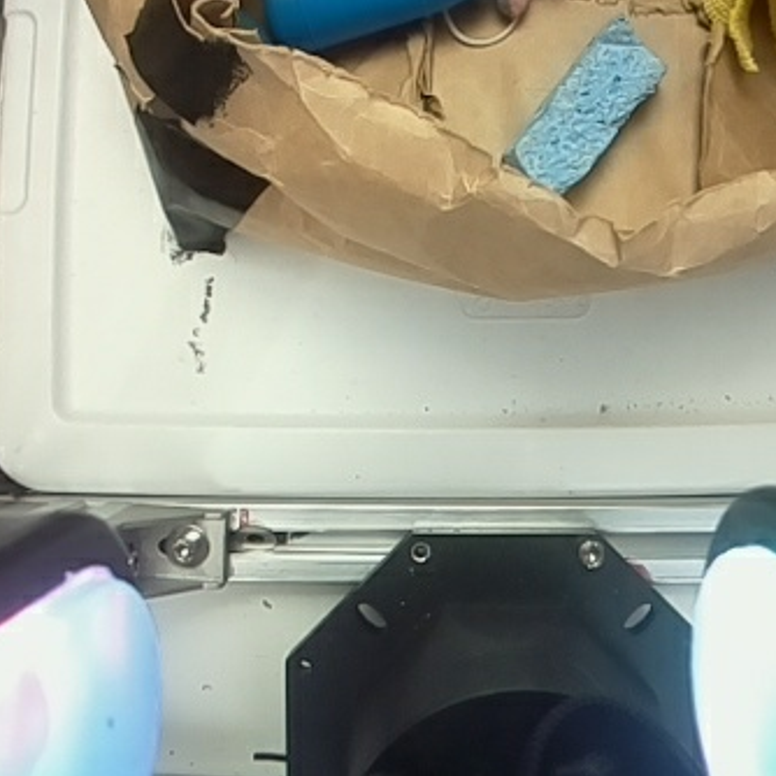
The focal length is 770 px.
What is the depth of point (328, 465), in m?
0.285
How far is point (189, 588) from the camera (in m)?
0.276
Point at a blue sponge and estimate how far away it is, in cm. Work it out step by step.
Position in the image: (614, 75)
Opposite edges: (559, 84), (617, 131)
Span in the image = sqrt((617 - 559)^2 + (131 - 84)^2) = 75 px
Actual span: about 2.6 cm
Distance from the camera = focal length * actual span / span in the image = 770 * 2.6 / 75 = 26.7 cm
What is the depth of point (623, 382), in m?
0.283
